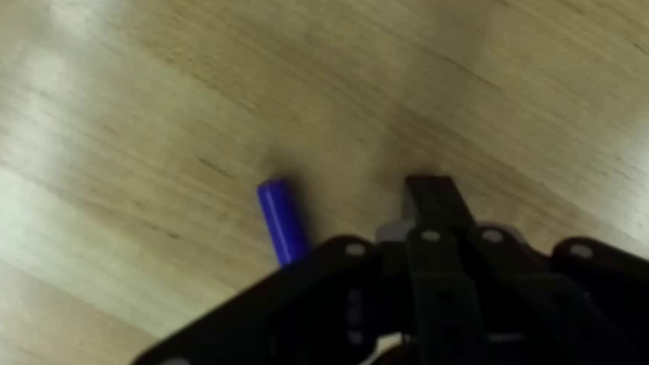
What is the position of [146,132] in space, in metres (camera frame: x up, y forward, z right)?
(0.016, 0.164, -0.055)

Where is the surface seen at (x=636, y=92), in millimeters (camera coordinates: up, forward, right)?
(29, 168, 102)

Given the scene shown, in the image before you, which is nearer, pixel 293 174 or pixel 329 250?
pixel 329 250

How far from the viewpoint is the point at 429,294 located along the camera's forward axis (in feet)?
0.32

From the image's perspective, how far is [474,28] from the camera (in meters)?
0.16

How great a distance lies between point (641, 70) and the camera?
0.17m

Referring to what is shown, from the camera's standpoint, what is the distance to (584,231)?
0.574ft

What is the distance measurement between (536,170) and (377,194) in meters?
0.05

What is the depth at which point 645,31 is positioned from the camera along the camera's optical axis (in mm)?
165

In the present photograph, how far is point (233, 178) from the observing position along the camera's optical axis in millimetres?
167

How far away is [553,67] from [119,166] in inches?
5.53

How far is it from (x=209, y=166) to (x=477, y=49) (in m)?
0.09

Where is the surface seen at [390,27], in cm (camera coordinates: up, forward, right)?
(4.8, 16.1, 2.0)

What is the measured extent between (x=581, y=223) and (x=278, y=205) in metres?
0.10

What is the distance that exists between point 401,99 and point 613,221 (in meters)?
0.08

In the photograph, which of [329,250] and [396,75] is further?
[396,75]

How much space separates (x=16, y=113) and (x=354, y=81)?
4.07 inches

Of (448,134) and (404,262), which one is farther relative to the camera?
(448,134)

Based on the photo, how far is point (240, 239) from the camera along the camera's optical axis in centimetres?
17.1

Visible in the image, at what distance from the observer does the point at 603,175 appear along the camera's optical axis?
0.17 meters

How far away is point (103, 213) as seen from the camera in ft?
0.55
